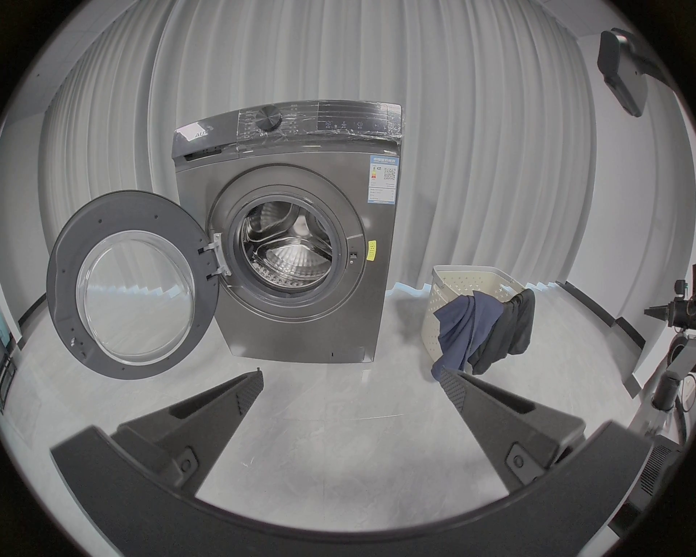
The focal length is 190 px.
Of the spot at (435,248) and the spot at (443,287), the one in front from the camera's view is the spot at (443,287).
Of the spot at (302,430) and the spot at (180,310), the one in front from the camera's view is the spot at (180,310).
Of the spot at (256,316) and the spot at (237,128), the one in front from the camera's view is the spot at (237,128).
The estimated depth of the spot at (336,343) from the camera is 65.0 centimeters.
Taking depth into account, the spot at (336,343) and the spot at (256,316) are 29.2 centimeters apart.
distance from the spot at (302,430) to the spot at (435,248) is roughly 114.4 centimeters
Measured point to point, the spot at (443,287) and the spot at (180,310) are 78.7 centimeters apart.
